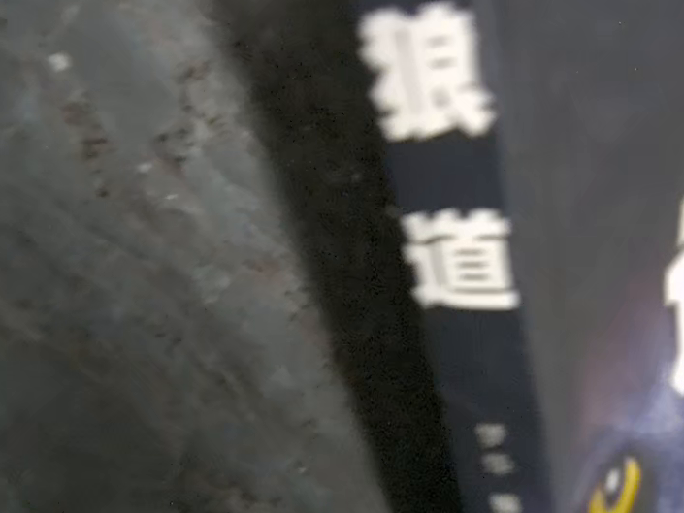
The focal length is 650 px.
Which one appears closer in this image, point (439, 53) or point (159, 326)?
point (439, 53)

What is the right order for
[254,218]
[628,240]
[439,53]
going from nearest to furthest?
[439,53], [628,240], [254,218]

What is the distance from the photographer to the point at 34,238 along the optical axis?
0.108 meters

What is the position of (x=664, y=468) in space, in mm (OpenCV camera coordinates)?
(54, 34, 101)

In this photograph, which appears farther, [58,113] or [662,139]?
[58,113]

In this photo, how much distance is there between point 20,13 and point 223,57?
0.103 ft

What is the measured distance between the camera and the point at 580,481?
0.080 m

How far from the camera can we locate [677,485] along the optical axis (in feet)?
0.352

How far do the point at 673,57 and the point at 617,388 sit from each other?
42 mm

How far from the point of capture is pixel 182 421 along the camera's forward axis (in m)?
0.119

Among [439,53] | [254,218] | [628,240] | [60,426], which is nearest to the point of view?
[439,53]

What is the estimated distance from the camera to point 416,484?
0.495ft

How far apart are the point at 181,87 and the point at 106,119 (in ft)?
0.047

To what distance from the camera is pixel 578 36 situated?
0.202ft

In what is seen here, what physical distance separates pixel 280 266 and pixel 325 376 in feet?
0.076

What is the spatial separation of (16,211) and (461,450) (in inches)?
2.80

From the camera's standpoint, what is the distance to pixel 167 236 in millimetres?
120

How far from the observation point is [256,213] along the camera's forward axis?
0.130 m

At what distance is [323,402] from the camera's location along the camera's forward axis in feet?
0.448

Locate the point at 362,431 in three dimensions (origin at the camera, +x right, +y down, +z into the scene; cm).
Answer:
(0.5, 3.5, 14.2)

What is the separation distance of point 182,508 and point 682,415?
3.36 inches

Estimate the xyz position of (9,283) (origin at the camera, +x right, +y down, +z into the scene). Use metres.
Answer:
(-0.044, 0.004, 0.106)

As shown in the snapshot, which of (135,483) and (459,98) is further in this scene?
(135,483)
